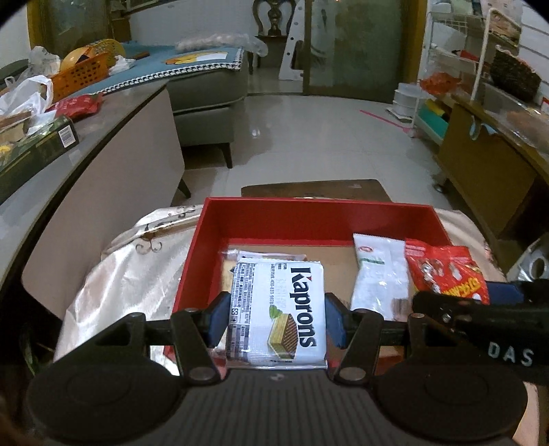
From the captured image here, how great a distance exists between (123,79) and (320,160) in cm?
79.6

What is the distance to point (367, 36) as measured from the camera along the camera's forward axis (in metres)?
1.232

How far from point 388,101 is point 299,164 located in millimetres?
1195

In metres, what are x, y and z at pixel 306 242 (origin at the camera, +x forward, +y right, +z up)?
(0.323, 0.037, -0.005)

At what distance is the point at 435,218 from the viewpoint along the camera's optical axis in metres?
0.267

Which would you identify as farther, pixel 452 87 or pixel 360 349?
pixel 452 87

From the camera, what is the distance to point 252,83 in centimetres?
179.0

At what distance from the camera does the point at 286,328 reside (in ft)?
0.435

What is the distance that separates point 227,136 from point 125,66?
570mm

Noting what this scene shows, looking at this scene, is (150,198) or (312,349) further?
(150,198)

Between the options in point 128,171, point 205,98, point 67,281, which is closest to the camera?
point 67,281

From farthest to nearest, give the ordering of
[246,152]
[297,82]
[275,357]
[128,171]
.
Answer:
[297,82] > [246,152] > [128,171] > [275,357]

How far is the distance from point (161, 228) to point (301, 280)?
9.79 inches

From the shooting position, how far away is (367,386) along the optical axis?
0.179 feet

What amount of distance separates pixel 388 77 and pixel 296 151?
1.133m

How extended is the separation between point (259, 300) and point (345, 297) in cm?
15.8

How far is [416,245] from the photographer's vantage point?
0.157m

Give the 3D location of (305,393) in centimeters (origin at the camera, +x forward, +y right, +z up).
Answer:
(5.3, 0.7, -3.7)

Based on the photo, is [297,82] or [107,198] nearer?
[107,198]

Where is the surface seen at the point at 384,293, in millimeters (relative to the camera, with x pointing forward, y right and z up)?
(248, 114, -59)

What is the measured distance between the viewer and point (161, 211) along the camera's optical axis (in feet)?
1.176

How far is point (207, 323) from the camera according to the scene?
10.2 centimetres

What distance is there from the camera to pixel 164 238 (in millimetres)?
329
